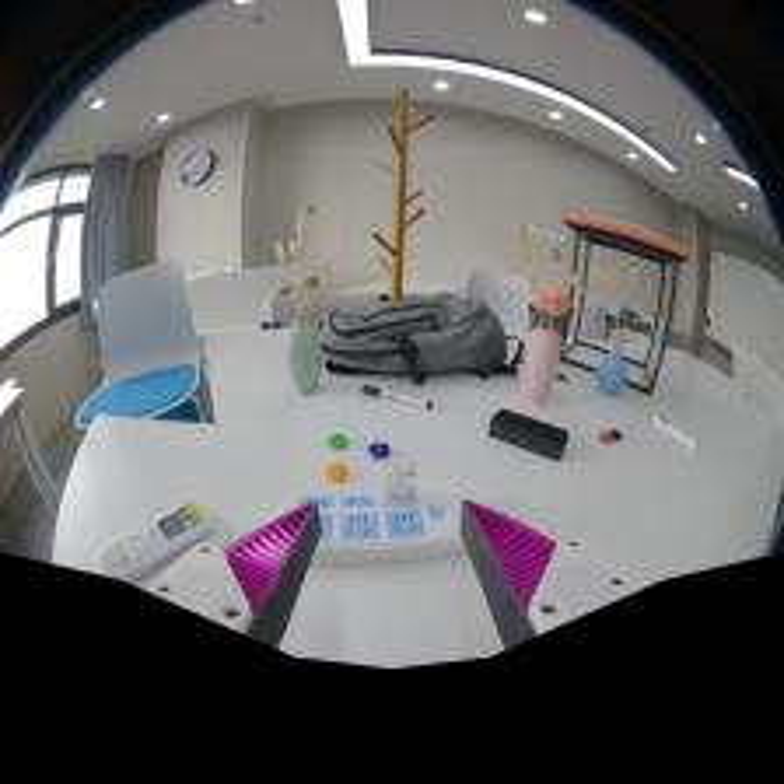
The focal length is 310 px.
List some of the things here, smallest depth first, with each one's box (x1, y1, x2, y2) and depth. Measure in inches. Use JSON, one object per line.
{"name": "white power strip", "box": [284, 486, 466, 564], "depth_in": 11.0}
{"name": "orange round cap", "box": [326, 462, 346, 483], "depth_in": 15.2}
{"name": "blue round cap", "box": [368, 441, 392, 458], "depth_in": 17.1}
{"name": "green round cap", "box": [329, 434, 346, 452], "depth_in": 17.5}
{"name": "black case", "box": [490, 410, 567, 462], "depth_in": 17.7}
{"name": "green vase", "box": [287, 322, 322, 396], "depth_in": 22.1}
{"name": "pink vase", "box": [522, 329, 560, 402], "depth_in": 22.4}
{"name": "blue vase", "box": [595, 343, 626, 396], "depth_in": 24.8}
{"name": "gray backpack", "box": [322, 294, 522, 385], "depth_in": 27.2}

